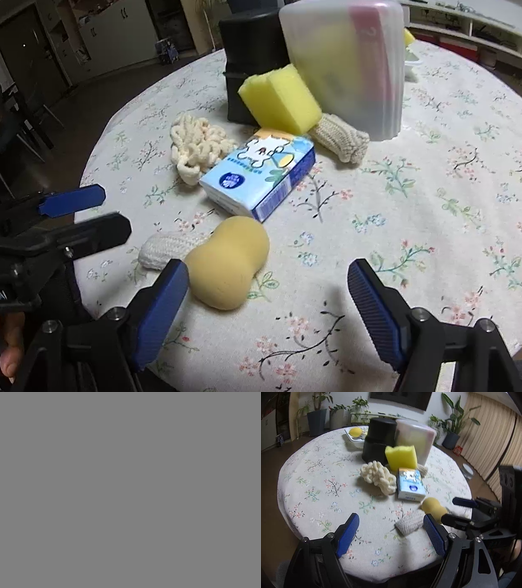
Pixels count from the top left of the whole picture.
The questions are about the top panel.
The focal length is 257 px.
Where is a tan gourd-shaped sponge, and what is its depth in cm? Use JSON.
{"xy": [228, 264], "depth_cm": 12.4}
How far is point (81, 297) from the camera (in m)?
0.16
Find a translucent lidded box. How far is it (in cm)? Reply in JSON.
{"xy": [349, 63], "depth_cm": 17.6}
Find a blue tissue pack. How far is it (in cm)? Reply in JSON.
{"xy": [262, 172], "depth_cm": 17.5}
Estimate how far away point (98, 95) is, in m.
2.36
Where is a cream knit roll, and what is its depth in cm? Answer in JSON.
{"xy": [343, 139], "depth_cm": 19.2}
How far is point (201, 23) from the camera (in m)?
2.07
